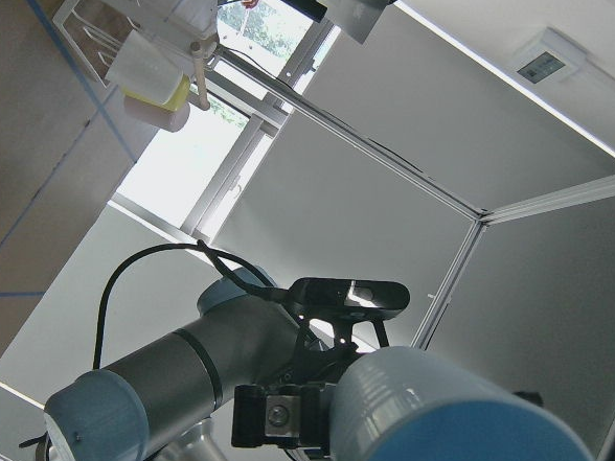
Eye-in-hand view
The surface at x=292, y=138 is less than 100cm from camera, true? (Y/N)
N
The surface at x=44, y=24 is less than 90cm from camera, true? (Y/N)
Y
The surface at x=393, y=447 is less than 11cm from camera, true? (Y/N)
N
The surface at x=100, y=436 is less than 81cm from camera, true? (Y/N)
Y
The surface at x=461, y=36 is less than 600cm from camera, true? (Y/N)
Y
